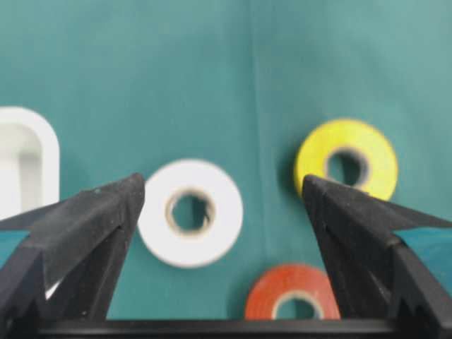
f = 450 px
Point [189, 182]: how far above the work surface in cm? 1.9
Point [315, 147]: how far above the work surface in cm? 1.8
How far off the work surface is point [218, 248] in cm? 2.0
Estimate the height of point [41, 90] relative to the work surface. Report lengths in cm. 0.0
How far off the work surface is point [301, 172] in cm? 1.8
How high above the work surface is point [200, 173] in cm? 1.9
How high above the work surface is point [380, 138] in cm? 1.8
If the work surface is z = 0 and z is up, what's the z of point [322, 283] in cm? 1.9
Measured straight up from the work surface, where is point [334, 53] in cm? 0.0
